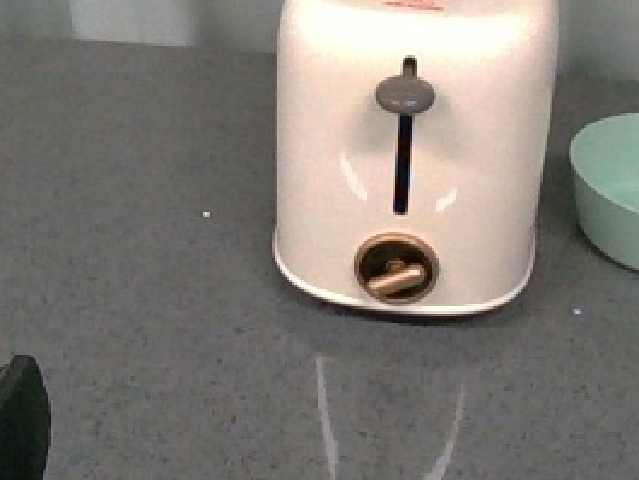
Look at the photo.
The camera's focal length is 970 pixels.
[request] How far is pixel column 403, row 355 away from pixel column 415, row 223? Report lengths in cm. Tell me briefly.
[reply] ~7.1 centimetres
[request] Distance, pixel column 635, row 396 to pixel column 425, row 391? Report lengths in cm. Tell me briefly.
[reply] I'd say 9.7 centimetres.
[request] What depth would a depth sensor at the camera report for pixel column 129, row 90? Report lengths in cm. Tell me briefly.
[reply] Its depth is about 71.0 centimetres.
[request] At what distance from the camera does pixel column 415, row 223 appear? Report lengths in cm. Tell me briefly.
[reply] Depth: 43.5 centimetres.
